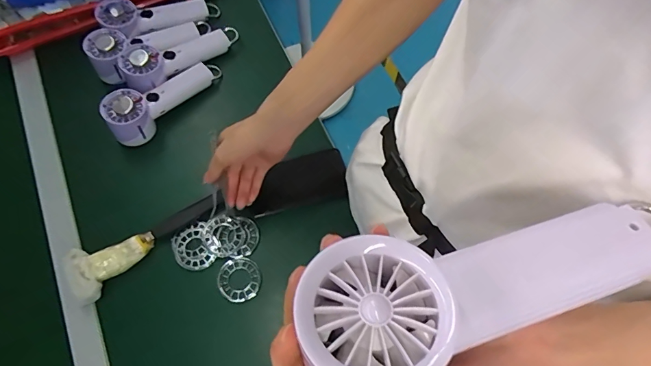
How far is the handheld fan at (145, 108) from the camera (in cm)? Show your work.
Edges: (113, 135), (217, 66)
Actual size ≈ 20.3 cm
Apparent size = √((217 - 113)² + (135 - 66)²) = 125 px
Focal length ≈ 410 px
Distance from the camera = focal length · actual size / apparent size = 410 · 20.3 / 125 = 66.6 cm
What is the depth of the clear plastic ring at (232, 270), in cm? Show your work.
Edges: (239, 257), (239, 303)
Actual size ≈ 6.4 cm
Apparent size = 303 - 257 = 46 px
Distance from the camera = focal length · actual size / apparent size = 410 · 6.4 / 46 = 57.0 cm
